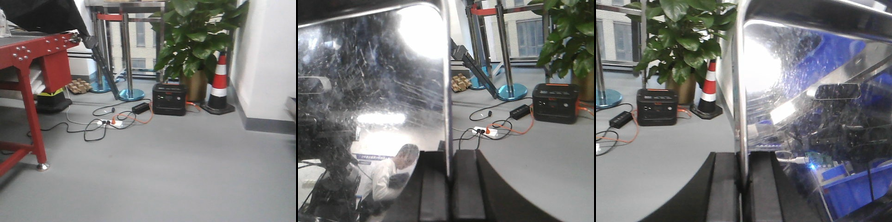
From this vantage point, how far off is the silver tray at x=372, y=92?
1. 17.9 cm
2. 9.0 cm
1
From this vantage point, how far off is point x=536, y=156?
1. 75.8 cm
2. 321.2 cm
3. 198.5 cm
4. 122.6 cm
4
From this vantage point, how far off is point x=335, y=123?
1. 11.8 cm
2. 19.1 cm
2
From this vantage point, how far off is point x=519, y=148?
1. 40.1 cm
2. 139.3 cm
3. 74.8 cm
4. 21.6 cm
2
